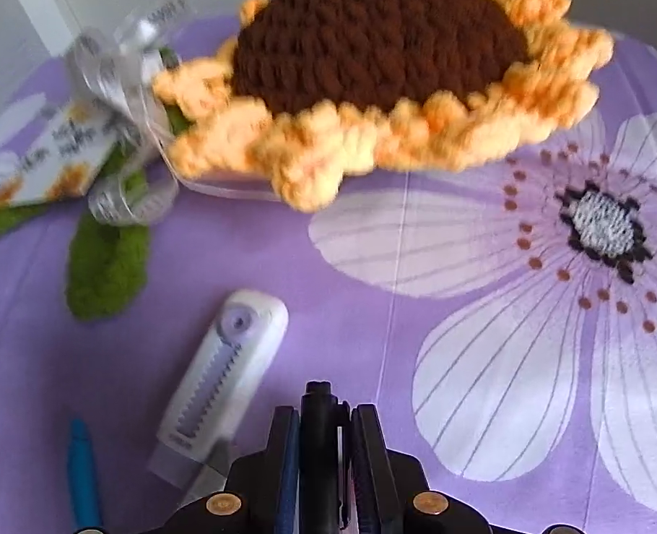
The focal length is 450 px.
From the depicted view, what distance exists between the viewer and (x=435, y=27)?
14.5 cm

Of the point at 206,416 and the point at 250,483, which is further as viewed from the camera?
the point at 206,416

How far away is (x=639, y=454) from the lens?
123 millimetres

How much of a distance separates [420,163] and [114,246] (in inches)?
4.76

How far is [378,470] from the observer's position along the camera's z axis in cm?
8.8

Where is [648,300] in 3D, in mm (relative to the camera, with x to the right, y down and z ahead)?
(137, 11, 154)

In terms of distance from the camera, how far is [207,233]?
0.201m

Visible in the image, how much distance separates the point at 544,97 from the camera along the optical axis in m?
0.137

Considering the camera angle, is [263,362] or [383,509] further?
[263,362]

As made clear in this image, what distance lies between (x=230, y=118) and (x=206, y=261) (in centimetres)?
6.5

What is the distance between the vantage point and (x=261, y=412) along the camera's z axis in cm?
15.3

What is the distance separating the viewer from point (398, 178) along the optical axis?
0.203 metres

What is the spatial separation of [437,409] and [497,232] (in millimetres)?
81

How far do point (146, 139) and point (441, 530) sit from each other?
0.553ft

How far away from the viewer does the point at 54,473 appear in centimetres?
14.6

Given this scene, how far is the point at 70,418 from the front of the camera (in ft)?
0.523

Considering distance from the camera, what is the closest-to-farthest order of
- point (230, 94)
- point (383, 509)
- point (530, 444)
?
point (383, 509) < point (530, 444) < point (230, 94)

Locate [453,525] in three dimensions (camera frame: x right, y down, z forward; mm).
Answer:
(23, 46, 68)

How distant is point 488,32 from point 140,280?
17.0 cm

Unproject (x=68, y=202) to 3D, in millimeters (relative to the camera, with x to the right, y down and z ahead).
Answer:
(-152, -41, 229)

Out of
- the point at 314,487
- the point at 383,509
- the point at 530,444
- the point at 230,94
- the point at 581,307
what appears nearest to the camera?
the point at 383,509
